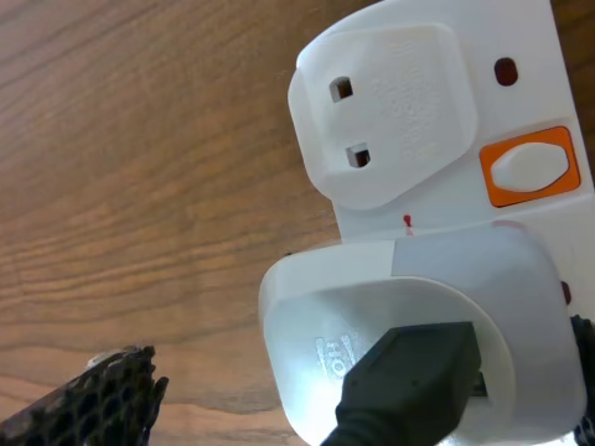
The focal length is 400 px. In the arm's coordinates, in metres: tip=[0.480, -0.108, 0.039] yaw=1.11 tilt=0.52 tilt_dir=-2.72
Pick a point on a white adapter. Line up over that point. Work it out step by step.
White adapter: at (435, 118)
Going straight down, the gripper lands at: (336, 368)
Error right in the image ~ 0.018 m
Error up in the image ~ 0.059 m
Image right, in the arm's axes = (cos(yaw), sin(yaw)) = (cos(1.11), sin(1.11)) = (0.445, 0.896)
Image up, in the arm's axes = (-sin(yaw), cos(yaw)) = (-0.896, 0.445)
Move = error right * image right + error up * image up = 0.018 * (0.445, 0.896) + 0.059 * (-0.896, 0.445) = (-0.045, 0.042) m
Target = tip + move = (0.480, -0.108) + (-0.045, 0.042) = (0.435, -0.066) m
Length of the move = sqrt((-0.045)**2 + 0.042**2) = 0.062 m
Lined up already (within 0.02 m)? 0.062 >= 0.02, so no
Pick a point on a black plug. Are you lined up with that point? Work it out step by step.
Black plug: at (410, 382)
Going straight down, the gripper lands at: (336, 368)
Error right in the image ~ 0.026 m
Error up in the image ~ 0.018 m, after correcting for the viewing angle (in raw pixels, the point is below the landing spot)
Image right, in the arm's axes = (cos(yaw), sin(yaw)) = (cos(1.11), sin(1.11)) = (0.445, 0.896)
Image up, in the arm's axes = (-sin(yaw), cos(yaw)) = (-0.896, 0.445)
Move = error right * image right + error up * image up = 0.026 * (0.445, 0.896) + 0.018 * (-0.896, 0.445) = (-0.005, 0.031) m
Target = tip + move = (0.480, -0.108) + (-0.005, 0.031) = (0.475, -0.077) m
Length of the move = sqrt((-0.005)**2 + 0.031**2) = 0.031 m
Lined up (within 0.02 m)? 0.031 >= 0.02, so no
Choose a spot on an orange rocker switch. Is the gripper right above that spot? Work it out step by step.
Orange rocker switch: at (529, 165)
Going straight down, the gripper lands at: (336, 368)
Error right in the image ~ 0.039 m
Error up in the image ~ 0.049 m
Image right, in the arm's axes = (cos(yaw), sin(yaw)) = (cos(1.11), sin(1.11)) = (0.445, 0.896)
Image up, in the arm's axes = (-sin(yaw), cos(yaw)) = (-0.896, 0.445)
Move = error right * image right + error up * image up = 0.039 * (0.445, 0.896) + 0.049 * (-0.896, 0.445) = (-0.027, 0.057) m
Target = tip + move = (0.480, -0.108) + (-0.027, 0.057) = (0.453, -0.051) m
Length of the move = sqrt((-0.027)**2 + 0.057**2) = 0.063 m
Lined up (within 0.02 m)? 0.063 >= 0.02, so no
